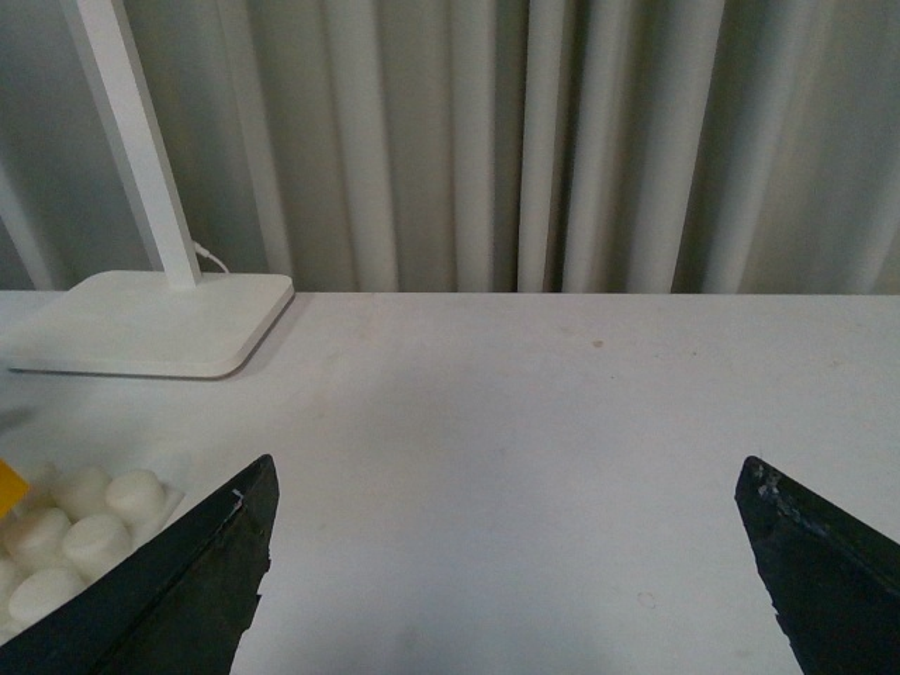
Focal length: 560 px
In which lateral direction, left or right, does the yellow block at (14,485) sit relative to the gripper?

left

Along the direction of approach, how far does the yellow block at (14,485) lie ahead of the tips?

11.1 centimetres

